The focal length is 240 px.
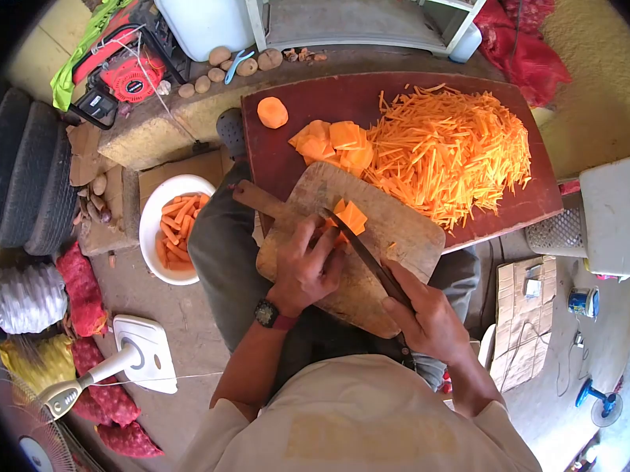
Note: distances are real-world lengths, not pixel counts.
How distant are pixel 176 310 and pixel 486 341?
133.3 centimetres

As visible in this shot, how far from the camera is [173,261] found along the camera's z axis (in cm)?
76.6

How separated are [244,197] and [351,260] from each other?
0.224 meters

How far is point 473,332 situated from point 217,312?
3.302 ft

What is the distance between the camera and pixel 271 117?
417 mm

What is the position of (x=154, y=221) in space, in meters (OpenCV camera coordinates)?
(-0.600, -0.059, 0.752)

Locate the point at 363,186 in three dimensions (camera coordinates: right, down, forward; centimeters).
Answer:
(8.6, -8.9, 41.9)

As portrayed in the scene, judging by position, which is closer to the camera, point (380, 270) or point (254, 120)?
point (380, 270)

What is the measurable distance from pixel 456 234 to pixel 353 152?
26.7cm

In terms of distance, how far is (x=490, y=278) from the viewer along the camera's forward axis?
84.5 cm

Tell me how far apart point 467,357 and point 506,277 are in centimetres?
85.5

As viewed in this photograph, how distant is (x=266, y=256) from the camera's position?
0.413m

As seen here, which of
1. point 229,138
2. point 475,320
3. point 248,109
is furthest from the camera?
point 475,320

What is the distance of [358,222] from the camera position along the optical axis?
39.9 centimetres

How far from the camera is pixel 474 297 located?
0.872 meters

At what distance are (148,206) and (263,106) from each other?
61.1 centimetres

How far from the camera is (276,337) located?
1.173 ft

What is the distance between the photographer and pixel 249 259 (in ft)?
1.522

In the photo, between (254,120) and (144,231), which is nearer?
(254,120)

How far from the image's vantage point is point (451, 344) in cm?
24.0

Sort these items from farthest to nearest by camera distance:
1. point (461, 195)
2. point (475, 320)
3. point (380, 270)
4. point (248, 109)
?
point (475, 320), point (248, 109), point (461, 195), point (380, 270)

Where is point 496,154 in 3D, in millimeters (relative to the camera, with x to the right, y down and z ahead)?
(368, -175, 370)

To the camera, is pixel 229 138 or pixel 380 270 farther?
pixel 229 138
